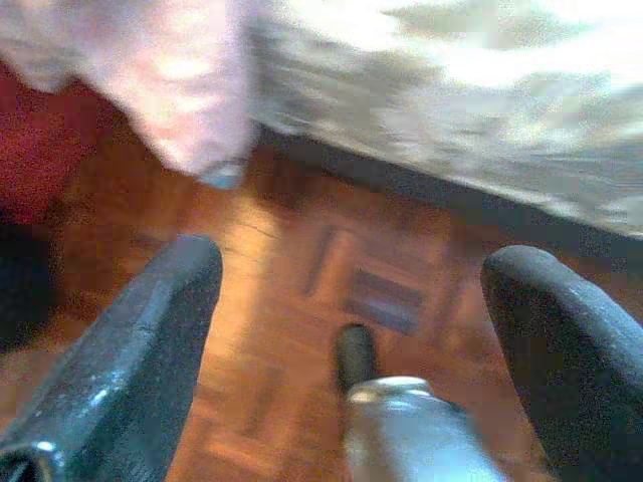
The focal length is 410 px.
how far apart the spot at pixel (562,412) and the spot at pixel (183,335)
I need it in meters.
Somewhere around 0.069 m.

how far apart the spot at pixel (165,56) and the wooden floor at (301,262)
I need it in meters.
Somewhere around 0.427 m.

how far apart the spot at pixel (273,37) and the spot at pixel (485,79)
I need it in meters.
Somewhere around 0.169 m.

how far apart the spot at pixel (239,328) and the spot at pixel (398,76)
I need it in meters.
Somewhere around 0.498 m.

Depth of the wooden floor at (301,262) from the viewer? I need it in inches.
It's 26.9 in away.

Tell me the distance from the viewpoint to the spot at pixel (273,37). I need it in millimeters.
It's 328 mm away.

